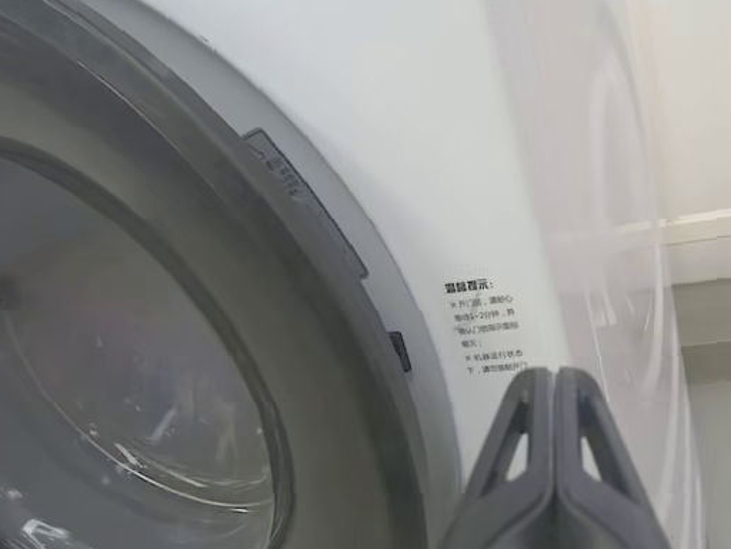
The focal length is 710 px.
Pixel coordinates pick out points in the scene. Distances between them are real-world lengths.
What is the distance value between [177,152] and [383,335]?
9.9 centimetres

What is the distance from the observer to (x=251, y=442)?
44.6 centimetres

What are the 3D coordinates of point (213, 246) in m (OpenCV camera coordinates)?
(-0.056, -0.010, 0.287)

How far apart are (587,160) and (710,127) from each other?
73.6 cm

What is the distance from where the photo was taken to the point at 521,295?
0.939 ft

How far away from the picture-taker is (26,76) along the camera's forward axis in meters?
0.295

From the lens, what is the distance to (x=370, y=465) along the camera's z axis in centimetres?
29.0

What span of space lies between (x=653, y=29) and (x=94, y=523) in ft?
2.875

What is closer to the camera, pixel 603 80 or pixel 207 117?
pixel 207 117

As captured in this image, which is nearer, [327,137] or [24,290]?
[327,137]

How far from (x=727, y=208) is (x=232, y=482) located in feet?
2.714

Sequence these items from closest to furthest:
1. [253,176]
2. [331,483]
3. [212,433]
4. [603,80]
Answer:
[253,176] → [331,483] → [603,80] → [212,433]

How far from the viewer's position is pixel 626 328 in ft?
1.294

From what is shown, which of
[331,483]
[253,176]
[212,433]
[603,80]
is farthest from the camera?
[212,433]

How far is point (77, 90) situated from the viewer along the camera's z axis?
0.927ft

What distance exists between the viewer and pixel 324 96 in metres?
0.288

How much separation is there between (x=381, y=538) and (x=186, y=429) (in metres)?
0.209

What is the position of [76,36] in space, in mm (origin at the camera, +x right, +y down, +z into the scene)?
(-99, -83, 272)

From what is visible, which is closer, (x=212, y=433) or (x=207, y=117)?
(x=207, y=117)

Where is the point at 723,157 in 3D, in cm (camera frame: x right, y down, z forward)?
(52.4, -17.3, 95.8)

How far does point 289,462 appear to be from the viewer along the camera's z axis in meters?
0.332

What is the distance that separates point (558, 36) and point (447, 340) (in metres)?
0.145

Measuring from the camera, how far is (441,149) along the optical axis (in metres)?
0.276
